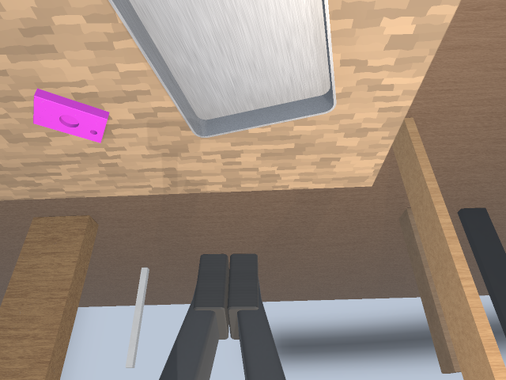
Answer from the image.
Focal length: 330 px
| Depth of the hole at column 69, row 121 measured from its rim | 0.5 cm |
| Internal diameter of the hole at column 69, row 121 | 2.2 cm |
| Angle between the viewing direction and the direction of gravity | 58° |
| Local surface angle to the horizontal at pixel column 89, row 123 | 0° |
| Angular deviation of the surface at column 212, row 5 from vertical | 90° |
